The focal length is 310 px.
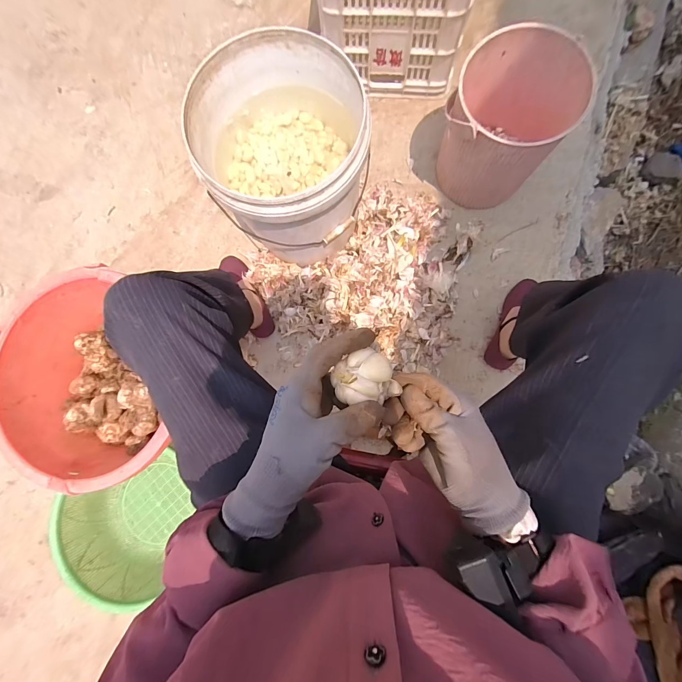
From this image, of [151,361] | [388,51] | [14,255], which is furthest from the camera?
[14,255]

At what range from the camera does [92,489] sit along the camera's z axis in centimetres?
50.2

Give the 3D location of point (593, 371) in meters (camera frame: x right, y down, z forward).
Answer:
(0.254, 0.031, 0.313)

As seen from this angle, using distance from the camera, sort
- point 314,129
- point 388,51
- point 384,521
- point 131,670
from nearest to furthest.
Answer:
point 131,670 < point 384,521 < point 314,129 < point 388,51

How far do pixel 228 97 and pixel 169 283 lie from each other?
0.45 meters

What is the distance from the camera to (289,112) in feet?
2.18

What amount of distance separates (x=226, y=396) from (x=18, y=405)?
482mm

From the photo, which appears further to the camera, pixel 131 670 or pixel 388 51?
pixel 388 51

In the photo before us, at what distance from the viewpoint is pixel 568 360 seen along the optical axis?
1.086 ft

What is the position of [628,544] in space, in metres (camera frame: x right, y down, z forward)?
(0.813, 0.576, 0.877)

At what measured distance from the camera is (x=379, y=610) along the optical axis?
203 millimetres

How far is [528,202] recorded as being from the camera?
82.2cm

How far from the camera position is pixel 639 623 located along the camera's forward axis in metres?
0.80

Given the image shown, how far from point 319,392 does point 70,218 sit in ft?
3.52

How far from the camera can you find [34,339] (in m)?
0.57

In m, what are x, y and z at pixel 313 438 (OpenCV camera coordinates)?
(-0.021, 0.074, 0.236)

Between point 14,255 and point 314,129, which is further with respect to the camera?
point 14,255

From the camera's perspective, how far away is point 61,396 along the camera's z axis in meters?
0.63

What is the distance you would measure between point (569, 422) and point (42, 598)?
1.23 m

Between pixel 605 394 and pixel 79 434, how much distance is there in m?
0.85

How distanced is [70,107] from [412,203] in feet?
3.50

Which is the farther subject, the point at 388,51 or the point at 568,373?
the point at 388,51

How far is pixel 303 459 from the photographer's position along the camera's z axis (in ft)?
0.77
